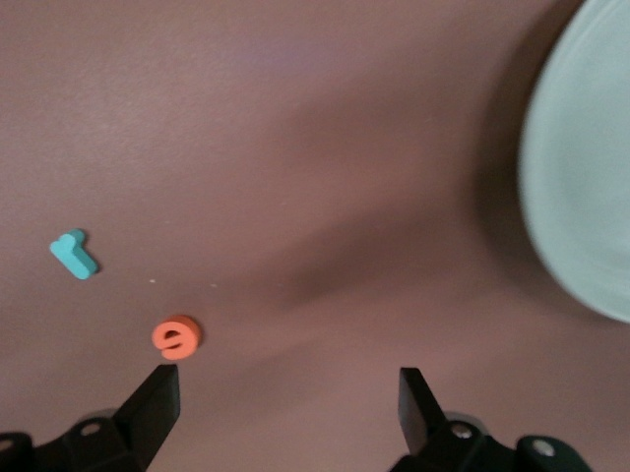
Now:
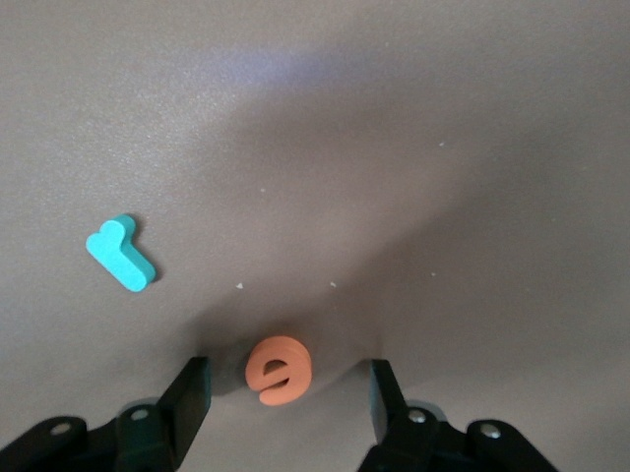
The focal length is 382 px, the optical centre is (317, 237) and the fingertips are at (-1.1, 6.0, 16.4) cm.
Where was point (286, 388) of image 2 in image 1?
[180, 349]
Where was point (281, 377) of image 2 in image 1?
[176, 342]
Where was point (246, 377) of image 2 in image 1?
[153, 339]
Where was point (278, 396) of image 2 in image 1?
[175, 354]
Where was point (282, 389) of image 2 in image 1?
[177, 350]
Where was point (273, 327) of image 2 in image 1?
[173, 309]
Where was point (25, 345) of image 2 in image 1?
[7, 306]
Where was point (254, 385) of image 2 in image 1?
[158, 345]
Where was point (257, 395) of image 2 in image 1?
[160, 352]
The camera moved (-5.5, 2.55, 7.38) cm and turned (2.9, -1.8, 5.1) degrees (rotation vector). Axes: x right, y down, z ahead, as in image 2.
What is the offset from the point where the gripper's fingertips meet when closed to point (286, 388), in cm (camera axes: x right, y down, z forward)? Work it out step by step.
Same point in image 1: (180, 349)
Lens distortion: small
Corrected for the turn = (180, 349) rotated by (-2.9, 1.8, -5.1) degrees = (203, 380)
Shift in x = 203 - 286 = -83 px
Pixels from centre = 203 - 317 = -114 px
Depth = (focal length * move right - pixels from centre * move ahead) / shift = (382 * (-5.5) - (-114) * 7.38) / (-83) = (-2101 - (-841.32)) / (-83) = -1259.68 / (-83) = 15.2 cm
Right of the camera = (x - centre x) * depth / focal length = (286 - 317) * 15.2 / 382 = -1.2 cm
Down from the camera = (y - centre y) * depth / focal length = (388 - 237) * 15.2 / 382 = 6.0 cm
From the fingertips = (right, down, depth) - fingertips = (-1.2, 6.0, 15.2) - (-1.1, 6.0, 16.4) = (-0.1, 0.0, -1.2) cm
Between the fingers? yes
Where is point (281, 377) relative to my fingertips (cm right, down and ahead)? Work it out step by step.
Same point in image 1: (176, 342)
Lens distortion: small
Corrected for the turn = (176, 342) rotated by (-2.9, 1.8, -5.1) degrees = (198, 374)
Shift in x = 198 - 281 = -83 px
Pixels from centre = 198 - 317 = -119 px
Depth = (focal length * move right - pixels from centre * move ahead) / shift = (382 * (-5.5) - (-119) * 7.38) / (-83) = (-2101 - (-878.22)) / (-83) = -1222.78 / (-83) = 14.7 cm
Right of the camera = (x - centre x) * depth / focal length = (281 - 317) * 14.7 / 382 = -1.4 cm
Down from the camera = (y - centre y) * depth / focal length = (377 - 237) * 14.7 / 382 = 5.4 cm
From the fingertips = (right, down, depth) - fingertips = (-1.4, 5.4, 14.7) - (-1.1, 6.0, 16.4) = (-0.3, -0.6, -1.7) cm
Between the fingers? yes
